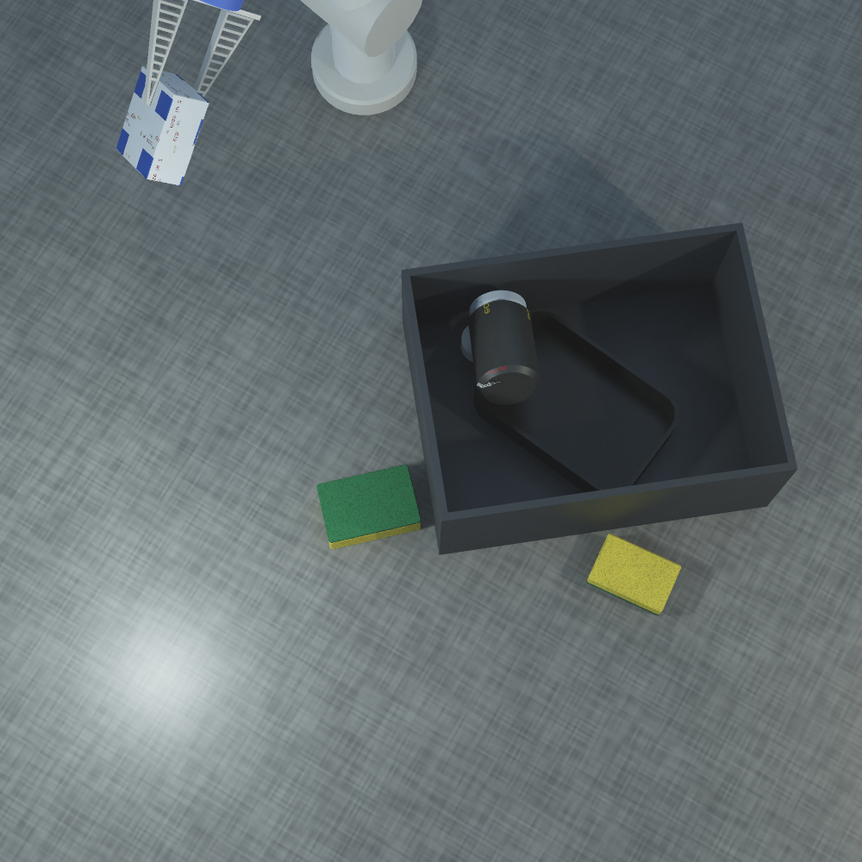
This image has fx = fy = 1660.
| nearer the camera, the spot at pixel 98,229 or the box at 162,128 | the box at 162,128 |
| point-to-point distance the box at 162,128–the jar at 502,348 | 1.5 feet |
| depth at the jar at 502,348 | 6.2 feet |
